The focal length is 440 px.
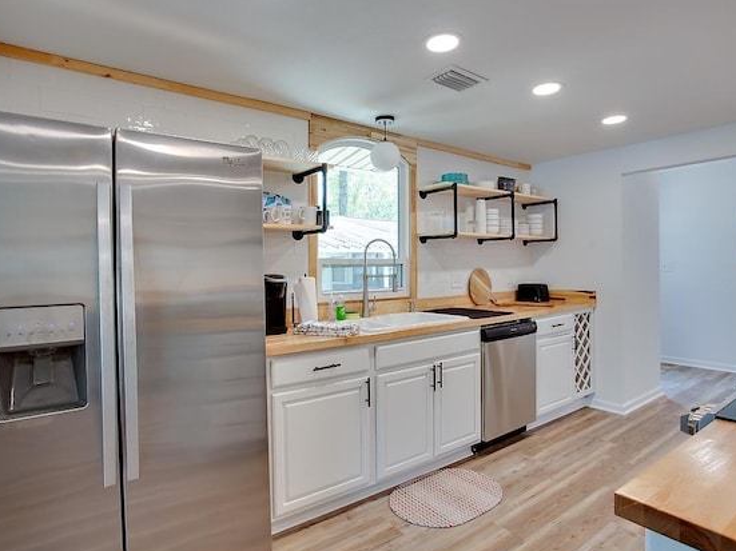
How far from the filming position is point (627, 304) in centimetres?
389

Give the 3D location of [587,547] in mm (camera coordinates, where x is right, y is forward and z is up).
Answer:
(1009, 2072, -1260)

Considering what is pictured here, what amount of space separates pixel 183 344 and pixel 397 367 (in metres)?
1.25

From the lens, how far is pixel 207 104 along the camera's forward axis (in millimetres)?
2423

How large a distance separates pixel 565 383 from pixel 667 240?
299cm

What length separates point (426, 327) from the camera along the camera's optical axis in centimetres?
260

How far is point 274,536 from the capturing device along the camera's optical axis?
2.11 meters

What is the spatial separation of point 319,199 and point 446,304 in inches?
57.6

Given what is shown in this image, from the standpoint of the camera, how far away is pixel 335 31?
72.7 inches

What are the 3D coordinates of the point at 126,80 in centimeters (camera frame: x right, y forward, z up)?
(-122, 216, 98)

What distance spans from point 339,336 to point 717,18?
2090mm

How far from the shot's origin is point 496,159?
4.15m

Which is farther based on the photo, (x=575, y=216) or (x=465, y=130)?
(x=575, y=216)

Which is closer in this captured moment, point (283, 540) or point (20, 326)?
point (20, 326)

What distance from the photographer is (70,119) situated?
2.03 m

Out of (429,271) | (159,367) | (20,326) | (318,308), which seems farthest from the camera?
(429,271)

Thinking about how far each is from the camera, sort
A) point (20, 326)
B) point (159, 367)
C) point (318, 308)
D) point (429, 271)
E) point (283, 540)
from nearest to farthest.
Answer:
point (20, 326) < point (159, 367) < point (283, 540) < point (318, 308) < point (429, 271)

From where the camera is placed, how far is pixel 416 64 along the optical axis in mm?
2177

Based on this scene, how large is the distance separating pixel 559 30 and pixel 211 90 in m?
1.74

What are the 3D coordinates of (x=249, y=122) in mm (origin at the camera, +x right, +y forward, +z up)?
(-707, 2578, 910)

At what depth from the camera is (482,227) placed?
372 centimetres

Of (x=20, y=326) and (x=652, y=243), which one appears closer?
(x=20, y=326)

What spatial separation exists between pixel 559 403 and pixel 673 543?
2.96 m
